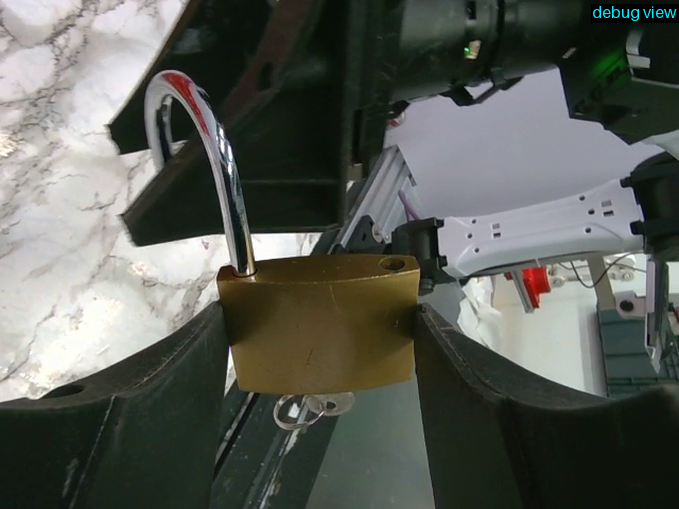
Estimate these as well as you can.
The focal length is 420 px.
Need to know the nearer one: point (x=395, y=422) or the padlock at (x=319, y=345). padlock at (x=319, y=345)
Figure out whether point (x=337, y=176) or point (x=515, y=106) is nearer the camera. point (x=337, y=176)
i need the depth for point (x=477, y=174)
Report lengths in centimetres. 76.5
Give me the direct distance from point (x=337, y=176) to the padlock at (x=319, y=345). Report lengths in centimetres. 6.2
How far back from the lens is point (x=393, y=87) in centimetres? 16.2
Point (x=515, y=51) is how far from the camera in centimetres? 17.0
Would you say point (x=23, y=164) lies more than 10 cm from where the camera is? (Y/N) Y
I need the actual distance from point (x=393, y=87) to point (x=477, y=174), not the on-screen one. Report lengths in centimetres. 65.2
